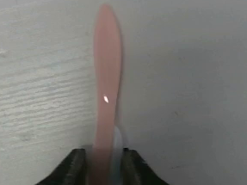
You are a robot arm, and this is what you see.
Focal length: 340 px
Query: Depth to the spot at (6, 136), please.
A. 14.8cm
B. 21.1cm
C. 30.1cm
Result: A.
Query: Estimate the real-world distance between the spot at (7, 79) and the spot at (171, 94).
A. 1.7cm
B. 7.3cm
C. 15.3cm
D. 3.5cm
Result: B.
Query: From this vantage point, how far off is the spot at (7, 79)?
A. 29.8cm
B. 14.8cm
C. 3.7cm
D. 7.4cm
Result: B.
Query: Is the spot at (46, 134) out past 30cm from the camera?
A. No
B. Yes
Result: A.
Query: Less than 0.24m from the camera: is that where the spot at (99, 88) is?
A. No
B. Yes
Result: B.
